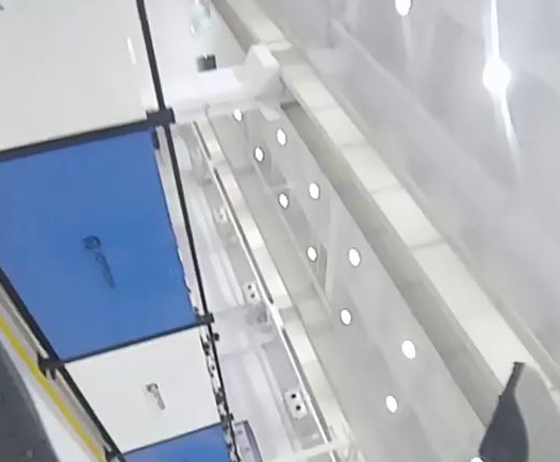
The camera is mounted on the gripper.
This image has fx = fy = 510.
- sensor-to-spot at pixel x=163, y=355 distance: 3.42 meters
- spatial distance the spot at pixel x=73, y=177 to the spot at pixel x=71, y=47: 0.58 meters
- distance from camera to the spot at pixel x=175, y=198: 2.72 meters
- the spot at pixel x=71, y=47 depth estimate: 2.13 meters
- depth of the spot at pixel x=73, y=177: 2.46 meters
